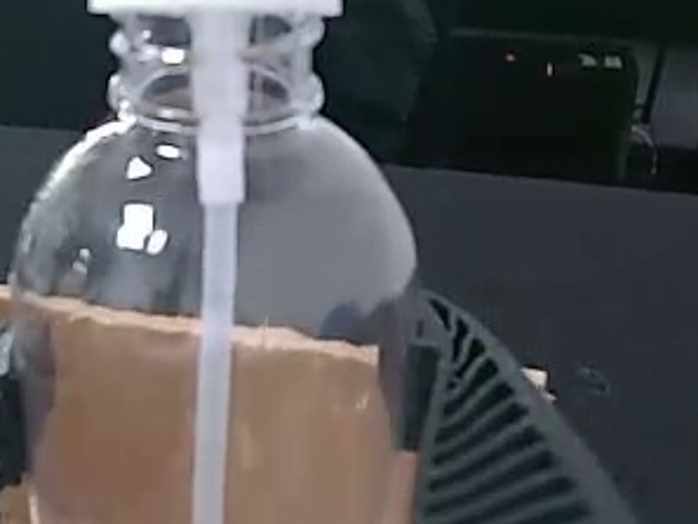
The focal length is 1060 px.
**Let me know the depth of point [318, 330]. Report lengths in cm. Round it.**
11 cm

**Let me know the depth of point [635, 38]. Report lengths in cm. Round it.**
178 cm

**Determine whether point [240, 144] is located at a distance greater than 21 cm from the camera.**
No

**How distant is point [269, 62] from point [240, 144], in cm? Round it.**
1 cm

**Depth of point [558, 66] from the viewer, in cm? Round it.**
170 cm

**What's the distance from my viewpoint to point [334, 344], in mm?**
113 mm

